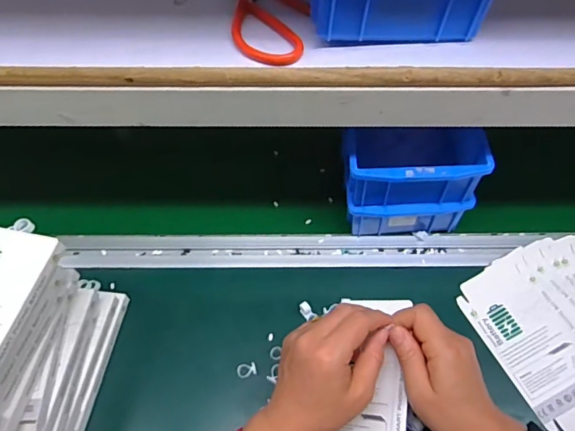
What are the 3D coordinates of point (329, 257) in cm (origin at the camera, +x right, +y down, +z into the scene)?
(4.9, 4.8, 51.6)

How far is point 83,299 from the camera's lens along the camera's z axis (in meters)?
0.434

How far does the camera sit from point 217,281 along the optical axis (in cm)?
50.6

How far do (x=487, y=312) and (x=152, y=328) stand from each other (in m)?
0.348

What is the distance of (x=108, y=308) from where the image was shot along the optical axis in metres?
0.461

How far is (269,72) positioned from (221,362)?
277mm

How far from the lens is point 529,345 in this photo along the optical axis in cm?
43.5

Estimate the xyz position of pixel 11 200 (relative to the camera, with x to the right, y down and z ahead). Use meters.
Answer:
(-0.317, -0.015, 0.563)

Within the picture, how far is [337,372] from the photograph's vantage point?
331mm

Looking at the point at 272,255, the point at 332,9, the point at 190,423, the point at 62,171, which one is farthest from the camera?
the point at 62,171

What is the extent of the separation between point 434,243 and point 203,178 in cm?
33.8

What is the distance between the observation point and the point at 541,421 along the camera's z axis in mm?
403

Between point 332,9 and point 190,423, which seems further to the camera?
point 190,423

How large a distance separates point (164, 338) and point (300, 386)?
0.191m

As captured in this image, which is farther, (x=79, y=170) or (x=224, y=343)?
(x=79, y=170)

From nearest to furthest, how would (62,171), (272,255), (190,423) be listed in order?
(190,423) < (272,255) < (62,171)

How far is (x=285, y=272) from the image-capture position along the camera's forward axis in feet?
1.636

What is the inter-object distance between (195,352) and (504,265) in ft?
1.111

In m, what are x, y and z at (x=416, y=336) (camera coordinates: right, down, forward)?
(0.108, 0.103, 0.373)

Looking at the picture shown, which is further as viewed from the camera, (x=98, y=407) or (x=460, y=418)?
(x=98, y=407)

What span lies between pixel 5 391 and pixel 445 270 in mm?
413

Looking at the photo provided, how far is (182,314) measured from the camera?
48.9 cm

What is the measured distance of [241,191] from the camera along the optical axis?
26.46 inches
